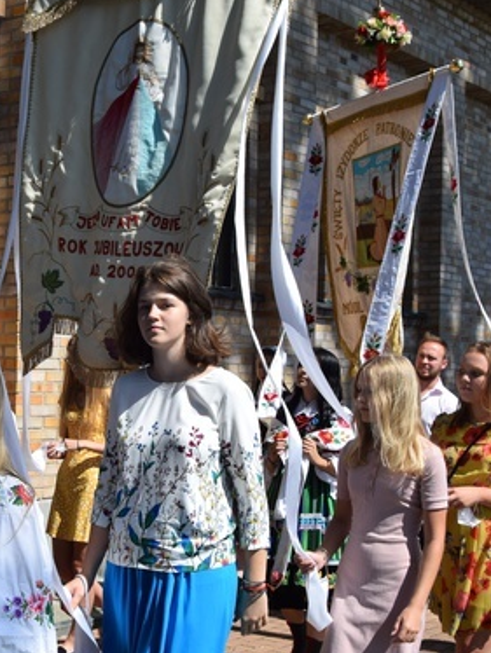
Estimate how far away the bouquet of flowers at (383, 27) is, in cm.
667.2
